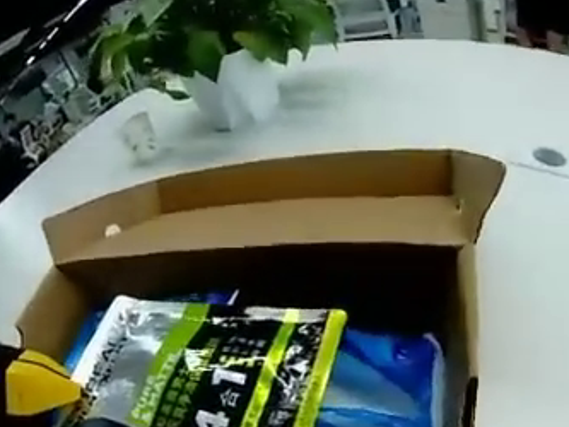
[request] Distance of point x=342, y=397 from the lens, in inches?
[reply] 5.0 inches
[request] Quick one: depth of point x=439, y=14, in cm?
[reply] 242.9 centimetres
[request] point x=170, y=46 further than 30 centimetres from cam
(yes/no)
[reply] Yes
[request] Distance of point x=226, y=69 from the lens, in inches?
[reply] 20.7 inches
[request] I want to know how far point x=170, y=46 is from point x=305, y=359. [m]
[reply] 0.486 metres
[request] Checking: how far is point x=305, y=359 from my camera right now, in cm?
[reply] 14.0 centimetres
